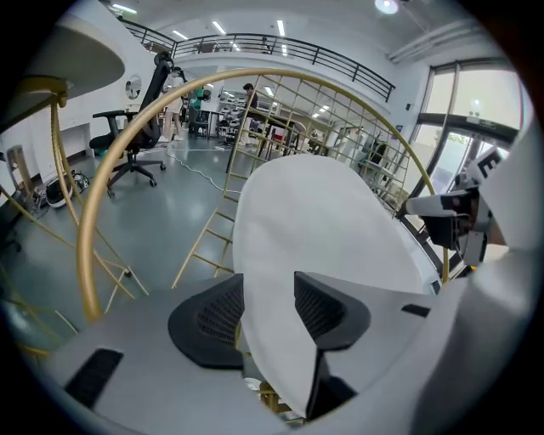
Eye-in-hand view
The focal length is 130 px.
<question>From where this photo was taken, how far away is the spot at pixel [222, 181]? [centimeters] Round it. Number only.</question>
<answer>122</answer>
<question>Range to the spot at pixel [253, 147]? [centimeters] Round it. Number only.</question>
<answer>307</answer>
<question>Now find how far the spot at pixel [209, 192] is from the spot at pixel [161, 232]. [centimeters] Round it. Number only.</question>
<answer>52</answer>
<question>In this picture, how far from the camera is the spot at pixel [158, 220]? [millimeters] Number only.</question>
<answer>632</answer>
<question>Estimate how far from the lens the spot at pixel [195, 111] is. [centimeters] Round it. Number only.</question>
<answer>209</answer>
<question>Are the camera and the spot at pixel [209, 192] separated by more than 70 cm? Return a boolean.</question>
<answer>true</answer>
